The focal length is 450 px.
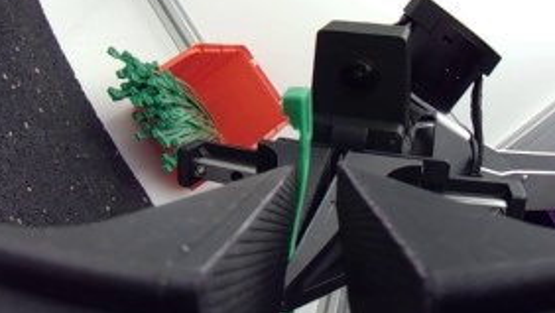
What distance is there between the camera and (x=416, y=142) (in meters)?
0.256

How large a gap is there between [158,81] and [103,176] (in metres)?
0.112

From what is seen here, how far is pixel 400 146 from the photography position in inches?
7.74

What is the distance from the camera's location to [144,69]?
17.12 inches

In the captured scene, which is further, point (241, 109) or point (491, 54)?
point (241, 109)

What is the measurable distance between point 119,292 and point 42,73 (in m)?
0.439

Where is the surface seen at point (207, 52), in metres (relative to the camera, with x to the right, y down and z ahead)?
(-0.090, -0.131, 0.555)

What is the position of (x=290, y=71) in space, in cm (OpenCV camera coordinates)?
(2.3, -15.4, 80.3)

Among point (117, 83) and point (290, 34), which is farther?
point (290, 34)

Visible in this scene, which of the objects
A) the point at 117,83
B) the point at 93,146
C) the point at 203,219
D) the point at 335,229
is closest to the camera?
the point at 203,219

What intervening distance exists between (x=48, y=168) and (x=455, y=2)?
687 millimetres

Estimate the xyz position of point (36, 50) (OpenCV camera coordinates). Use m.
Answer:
(-0.256, -0.098, 0.413)

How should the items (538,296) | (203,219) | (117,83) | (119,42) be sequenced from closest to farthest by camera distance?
(538,296) → (203,219) → (117,83) → (119,42)

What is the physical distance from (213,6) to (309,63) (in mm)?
215

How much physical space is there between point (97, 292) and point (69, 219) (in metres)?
0.349

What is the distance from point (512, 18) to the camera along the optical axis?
0.694m

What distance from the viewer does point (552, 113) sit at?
685 millimetres

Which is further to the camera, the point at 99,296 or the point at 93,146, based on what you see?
the point at 93,146

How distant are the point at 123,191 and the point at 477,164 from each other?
1.083ft

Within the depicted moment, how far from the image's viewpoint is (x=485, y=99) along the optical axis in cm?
74.1

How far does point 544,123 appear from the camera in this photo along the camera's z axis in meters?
0.692

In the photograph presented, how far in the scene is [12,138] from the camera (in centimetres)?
33.4

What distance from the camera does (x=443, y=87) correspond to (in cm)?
25.0
